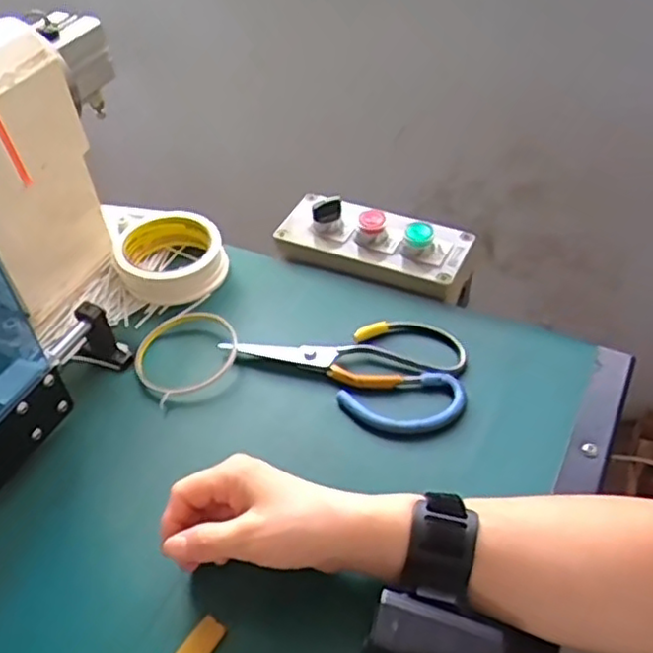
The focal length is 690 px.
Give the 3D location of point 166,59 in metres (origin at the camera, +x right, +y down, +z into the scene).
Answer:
(-0.394, -0.655, 1.697)

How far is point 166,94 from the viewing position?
1824mm

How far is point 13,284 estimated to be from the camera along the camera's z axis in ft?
1.882

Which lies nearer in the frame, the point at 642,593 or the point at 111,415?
the point at 642,593

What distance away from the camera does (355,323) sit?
0.599 m

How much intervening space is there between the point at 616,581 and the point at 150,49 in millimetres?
1665

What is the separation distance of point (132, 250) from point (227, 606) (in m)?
0.369

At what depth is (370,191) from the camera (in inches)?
61.43

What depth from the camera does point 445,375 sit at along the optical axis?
536 mm

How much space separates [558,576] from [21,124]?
48.7cm

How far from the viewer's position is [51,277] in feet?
1.983

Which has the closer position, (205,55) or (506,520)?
(506,520)

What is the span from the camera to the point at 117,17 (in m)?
1.623

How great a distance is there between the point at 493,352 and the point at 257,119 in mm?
1283

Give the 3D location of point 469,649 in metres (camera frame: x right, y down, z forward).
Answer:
(0.074, 0.168, 0.360)

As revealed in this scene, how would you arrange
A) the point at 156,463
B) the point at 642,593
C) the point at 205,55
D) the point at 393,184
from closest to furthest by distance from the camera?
the point at 642,593, the point at 156,463, the point at 393,184, the point at 205,55

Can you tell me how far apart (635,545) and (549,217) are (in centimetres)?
85.0

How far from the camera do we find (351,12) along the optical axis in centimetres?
109.8

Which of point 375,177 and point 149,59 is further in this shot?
point 149,59

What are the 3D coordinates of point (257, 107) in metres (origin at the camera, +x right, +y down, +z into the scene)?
(-0.160, -0.514, 1.617)

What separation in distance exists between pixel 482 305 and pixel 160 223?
1.046 m

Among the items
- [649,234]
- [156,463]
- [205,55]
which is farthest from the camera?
[205,55]

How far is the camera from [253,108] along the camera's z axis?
64.42 inches
